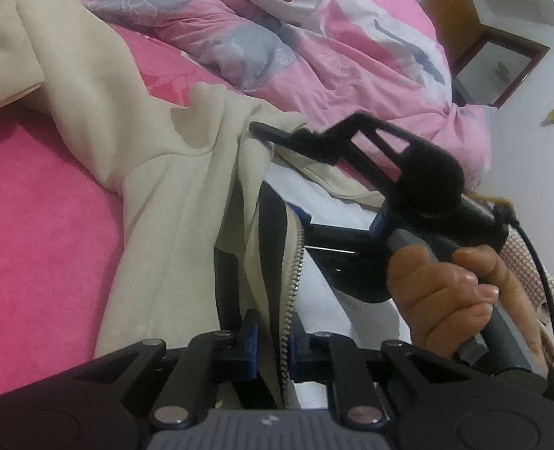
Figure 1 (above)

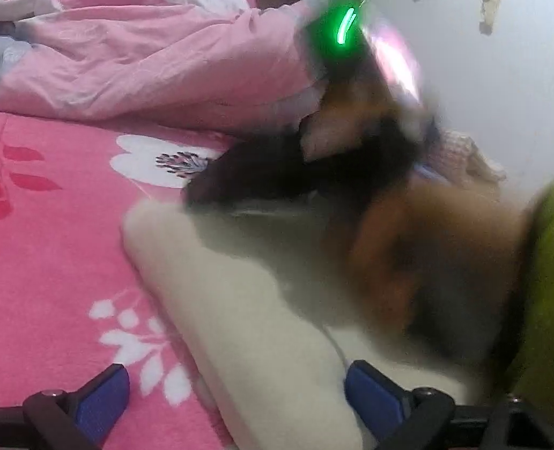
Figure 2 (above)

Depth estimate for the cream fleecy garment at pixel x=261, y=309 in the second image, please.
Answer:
Around 0.165 meters.
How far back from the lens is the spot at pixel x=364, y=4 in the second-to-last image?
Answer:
The depth is 0.611 meters.
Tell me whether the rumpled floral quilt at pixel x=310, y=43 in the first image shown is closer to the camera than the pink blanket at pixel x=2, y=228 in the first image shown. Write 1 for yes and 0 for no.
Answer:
0
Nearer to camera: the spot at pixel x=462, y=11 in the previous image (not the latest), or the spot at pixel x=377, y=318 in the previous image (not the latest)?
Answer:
Should be the spot at pixel x=377, y=318 in the previous image (not the latest).
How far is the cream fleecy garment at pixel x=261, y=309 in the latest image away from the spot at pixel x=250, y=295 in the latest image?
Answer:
Straight line: 0.010 meters.
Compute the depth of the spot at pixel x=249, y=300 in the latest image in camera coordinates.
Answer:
Roughly 0.168 meters from the viewpoint.
